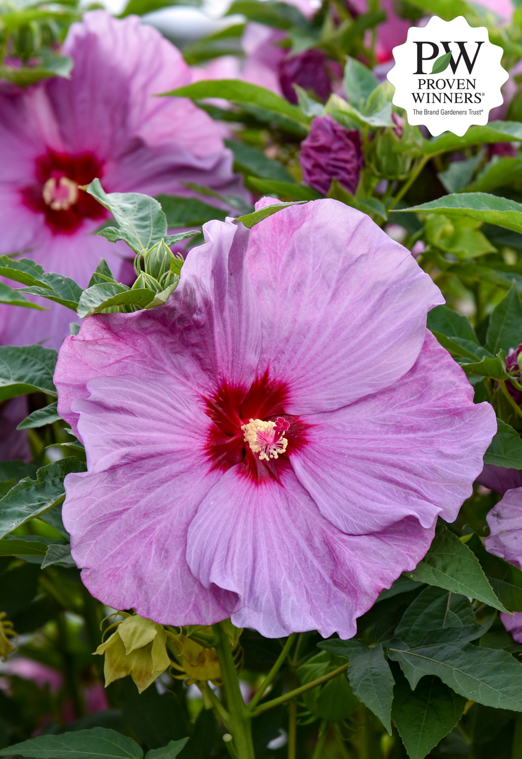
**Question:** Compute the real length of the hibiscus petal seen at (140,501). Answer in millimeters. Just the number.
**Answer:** 96

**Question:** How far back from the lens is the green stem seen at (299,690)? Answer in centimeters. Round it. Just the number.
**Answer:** 52

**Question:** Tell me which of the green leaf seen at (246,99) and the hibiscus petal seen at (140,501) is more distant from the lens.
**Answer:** green leaf

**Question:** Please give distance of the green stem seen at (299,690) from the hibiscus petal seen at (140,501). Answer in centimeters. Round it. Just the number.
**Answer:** 12

